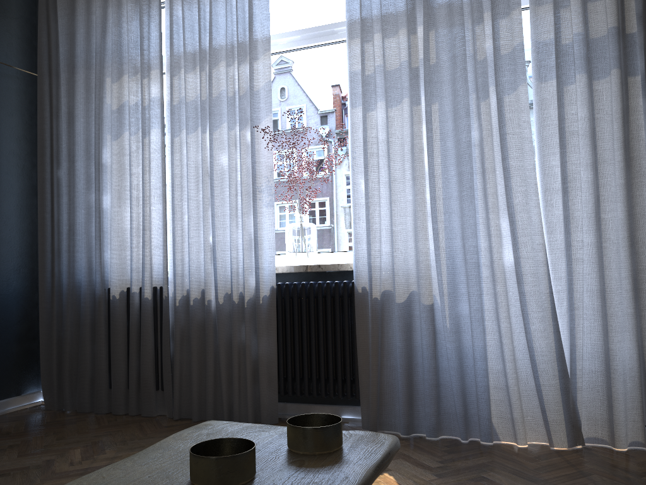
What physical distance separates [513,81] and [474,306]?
1.04 metres

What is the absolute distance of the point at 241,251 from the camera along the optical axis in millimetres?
3027

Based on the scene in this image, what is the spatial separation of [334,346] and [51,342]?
1.81 m

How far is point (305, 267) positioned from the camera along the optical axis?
3.04 m

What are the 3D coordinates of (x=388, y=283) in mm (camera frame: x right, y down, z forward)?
(325, 157, 2759)

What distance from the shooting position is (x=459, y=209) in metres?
2.64

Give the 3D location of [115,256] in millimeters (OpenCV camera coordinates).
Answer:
(-1226, 31, 3300)

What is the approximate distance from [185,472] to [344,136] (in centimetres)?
282

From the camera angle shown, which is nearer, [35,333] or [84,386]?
[84,386]

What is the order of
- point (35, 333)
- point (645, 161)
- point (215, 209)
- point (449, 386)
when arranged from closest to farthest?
point (645, 161) → point (449, 386) → point (215, 209) → point (35, 333)

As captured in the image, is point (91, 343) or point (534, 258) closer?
point (534, 258)

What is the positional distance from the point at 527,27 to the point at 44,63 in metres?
2.90

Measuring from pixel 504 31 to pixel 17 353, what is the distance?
3.37 metres

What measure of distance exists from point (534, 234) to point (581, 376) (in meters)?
0.64

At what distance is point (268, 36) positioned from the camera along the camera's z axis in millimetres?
3049

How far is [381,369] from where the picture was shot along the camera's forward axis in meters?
2.75

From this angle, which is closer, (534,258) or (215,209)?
(534,258)

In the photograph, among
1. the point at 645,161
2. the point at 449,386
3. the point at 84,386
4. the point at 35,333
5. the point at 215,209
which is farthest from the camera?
the point at 35,333

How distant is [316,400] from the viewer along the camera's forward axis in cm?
305

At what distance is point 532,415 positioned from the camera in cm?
250

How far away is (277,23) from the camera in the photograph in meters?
3.44

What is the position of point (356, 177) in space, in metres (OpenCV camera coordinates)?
(0.17, -0.37, 2.82)

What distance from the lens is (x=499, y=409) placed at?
2520 mm
